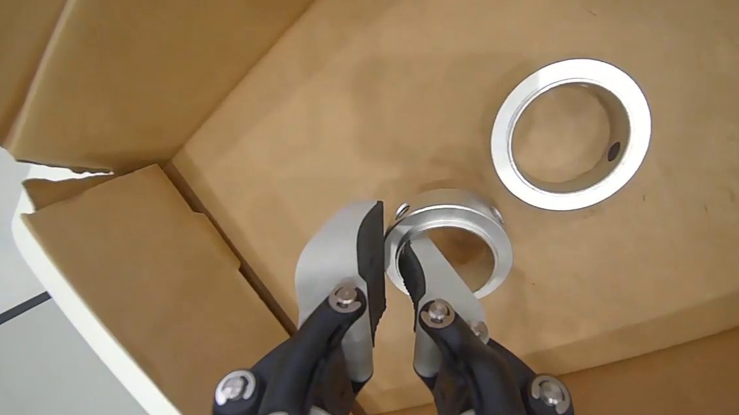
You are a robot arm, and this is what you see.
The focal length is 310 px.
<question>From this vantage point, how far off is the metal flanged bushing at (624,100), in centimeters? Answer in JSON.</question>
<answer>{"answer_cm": 9}</answer>
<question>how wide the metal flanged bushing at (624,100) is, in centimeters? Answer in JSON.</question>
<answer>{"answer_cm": 5}</answer>
